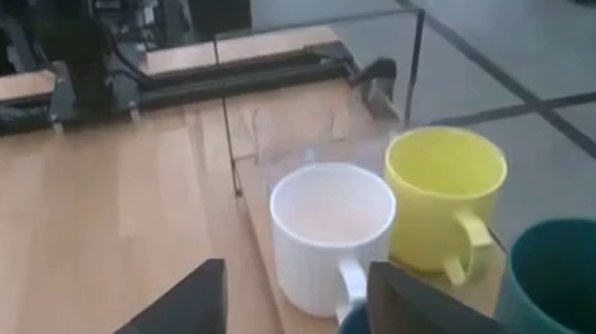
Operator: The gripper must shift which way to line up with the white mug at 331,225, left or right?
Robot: Right.
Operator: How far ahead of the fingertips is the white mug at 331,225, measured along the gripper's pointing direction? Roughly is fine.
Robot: About 23 cm.
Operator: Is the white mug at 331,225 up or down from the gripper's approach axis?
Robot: Down.
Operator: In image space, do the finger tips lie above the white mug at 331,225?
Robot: No.
